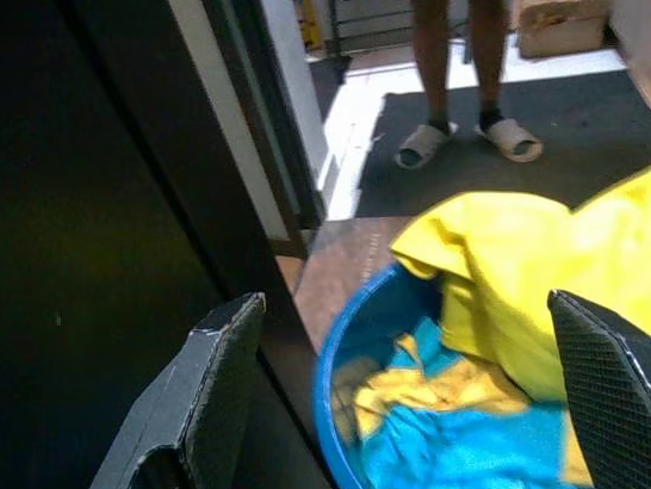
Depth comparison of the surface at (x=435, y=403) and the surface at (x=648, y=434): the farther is the surface at (x=435, y=403).
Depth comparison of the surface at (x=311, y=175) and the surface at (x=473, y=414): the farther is the surface at (x=311, y=175).
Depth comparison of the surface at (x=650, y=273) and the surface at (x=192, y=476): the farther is the surface at (x=650, y=273).
